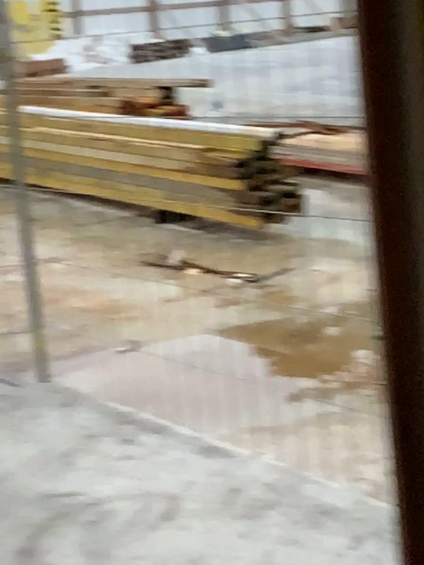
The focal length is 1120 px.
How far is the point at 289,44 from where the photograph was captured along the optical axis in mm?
3120

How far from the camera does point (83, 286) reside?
4.28m

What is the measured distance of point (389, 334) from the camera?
927 millimetres

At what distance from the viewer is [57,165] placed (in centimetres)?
416

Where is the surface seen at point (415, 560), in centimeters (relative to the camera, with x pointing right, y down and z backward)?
(17, 23, -98)

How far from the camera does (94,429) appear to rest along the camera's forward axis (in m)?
4.03

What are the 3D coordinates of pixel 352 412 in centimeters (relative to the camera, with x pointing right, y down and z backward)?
(45, 41, -363)

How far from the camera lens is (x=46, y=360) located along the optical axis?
15.1ft

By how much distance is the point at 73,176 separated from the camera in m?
4.11

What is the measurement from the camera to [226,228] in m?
3.55

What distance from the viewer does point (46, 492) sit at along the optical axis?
11.5 feet

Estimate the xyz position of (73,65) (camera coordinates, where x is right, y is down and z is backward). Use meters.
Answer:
(-0.49, -0.77, -3.92)
